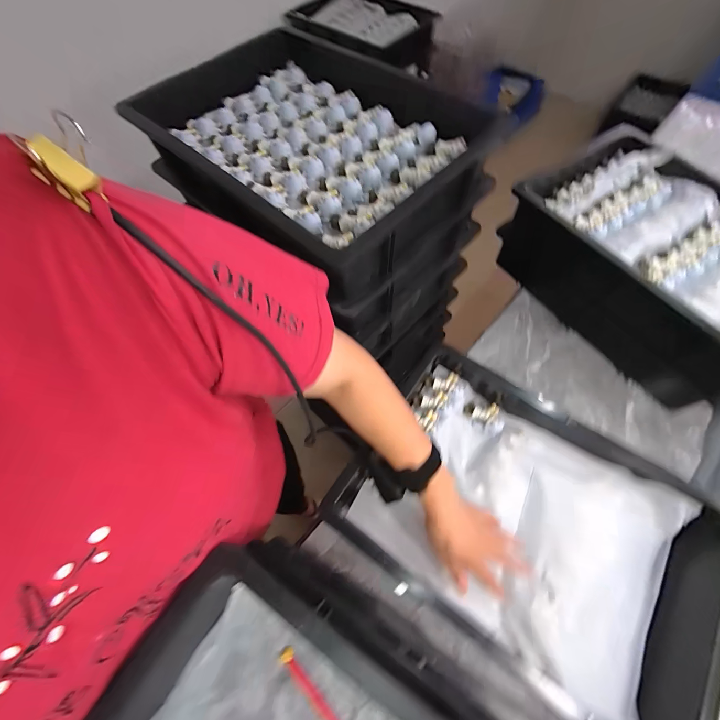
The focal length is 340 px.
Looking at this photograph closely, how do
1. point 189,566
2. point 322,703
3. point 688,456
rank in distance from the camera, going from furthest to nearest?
point 688,456
point 322,703
point 189,566

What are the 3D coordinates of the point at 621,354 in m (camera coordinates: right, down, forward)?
(0.435, -0.009, 0.560)

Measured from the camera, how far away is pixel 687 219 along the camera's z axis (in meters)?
0.568

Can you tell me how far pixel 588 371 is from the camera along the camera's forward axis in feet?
1.893

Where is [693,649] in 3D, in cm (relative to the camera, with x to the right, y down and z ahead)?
(37.5, 32.5, 37.8)

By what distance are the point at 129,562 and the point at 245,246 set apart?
21.4cm

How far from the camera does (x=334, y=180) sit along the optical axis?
43.7cm

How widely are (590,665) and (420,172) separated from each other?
0.620 metres

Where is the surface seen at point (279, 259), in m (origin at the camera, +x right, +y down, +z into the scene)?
(-0.062, -0.078, 0.259)

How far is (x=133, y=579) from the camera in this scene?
214mm

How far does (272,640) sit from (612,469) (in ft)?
1.524

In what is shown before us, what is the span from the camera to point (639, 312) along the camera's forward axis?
0.475m

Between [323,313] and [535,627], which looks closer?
[323,313]

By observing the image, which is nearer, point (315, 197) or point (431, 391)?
point (315, 197)

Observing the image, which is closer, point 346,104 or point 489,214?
point 346,104

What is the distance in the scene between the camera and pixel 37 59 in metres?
0.514

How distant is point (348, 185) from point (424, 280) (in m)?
0.165

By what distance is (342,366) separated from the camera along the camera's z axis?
333mm

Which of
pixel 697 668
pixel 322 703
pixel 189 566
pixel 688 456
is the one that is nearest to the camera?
pixel 189 566

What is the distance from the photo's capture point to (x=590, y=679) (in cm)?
37.9

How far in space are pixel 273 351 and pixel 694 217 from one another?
754mm

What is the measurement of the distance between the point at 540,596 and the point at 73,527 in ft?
1.605

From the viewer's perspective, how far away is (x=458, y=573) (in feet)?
1.283
